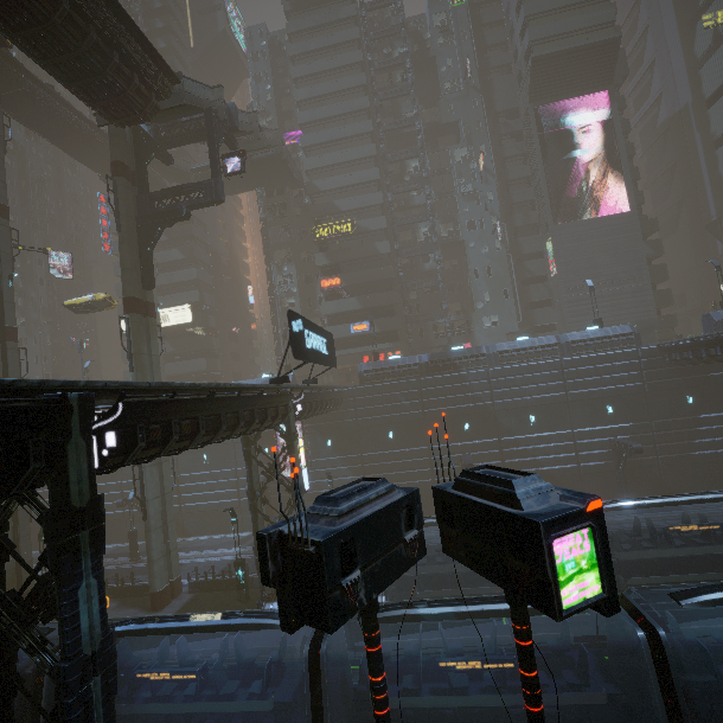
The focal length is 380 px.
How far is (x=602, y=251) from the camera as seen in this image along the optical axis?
42120 millimetres

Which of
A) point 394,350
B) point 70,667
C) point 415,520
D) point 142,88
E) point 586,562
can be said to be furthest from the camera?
point 394,350

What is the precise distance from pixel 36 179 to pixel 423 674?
266ft

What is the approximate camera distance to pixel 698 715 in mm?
9537

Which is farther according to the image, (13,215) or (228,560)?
(13,215)

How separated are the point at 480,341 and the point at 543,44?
33.2m

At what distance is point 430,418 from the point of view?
33106mm

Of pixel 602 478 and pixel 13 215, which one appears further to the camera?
pixel 13 215

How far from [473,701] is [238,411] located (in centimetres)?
1130

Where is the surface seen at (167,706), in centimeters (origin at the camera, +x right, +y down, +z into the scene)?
(-528, 943, 1030)

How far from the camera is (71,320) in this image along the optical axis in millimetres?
62990

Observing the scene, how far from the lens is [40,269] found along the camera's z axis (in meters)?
58.7

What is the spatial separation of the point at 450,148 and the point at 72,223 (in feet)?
207

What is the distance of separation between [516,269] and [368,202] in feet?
64.8

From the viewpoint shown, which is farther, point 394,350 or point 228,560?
point 394,350

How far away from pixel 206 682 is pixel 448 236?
45958mm

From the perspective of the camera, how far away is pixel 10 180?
57.8 m

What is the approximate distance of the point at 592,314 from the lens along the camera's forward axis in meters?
41.8

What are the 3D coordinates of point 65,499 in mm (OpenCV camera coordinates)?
(-6113, 2862, 7916)

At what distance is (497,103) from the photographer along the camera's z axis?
48.1m

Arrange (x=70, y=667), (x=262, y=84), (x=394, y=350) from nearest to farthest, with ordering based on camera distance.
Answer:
(x=70, y=667) < (x=394, y=350) < (x=262, y=84)

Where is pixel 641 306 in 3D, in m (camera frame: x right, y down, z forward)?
(30.73, -6.03, 41.08)

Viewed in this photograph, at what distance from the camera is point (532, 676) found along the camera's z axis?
570 centimetres
